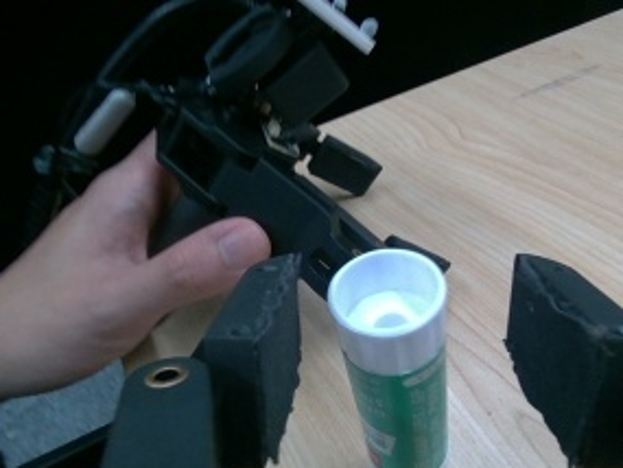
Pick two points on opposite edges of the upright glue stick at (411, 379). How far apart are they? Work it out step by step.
Real span ≈ 2.3 cm
Opposite edges: (350, 379), (447, 379)
Span in the image = 447 - 350 = 97 px
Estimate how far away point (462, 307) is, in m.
0.219
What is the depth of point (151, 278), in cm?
17.4
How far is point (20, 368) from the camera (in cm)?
18.0
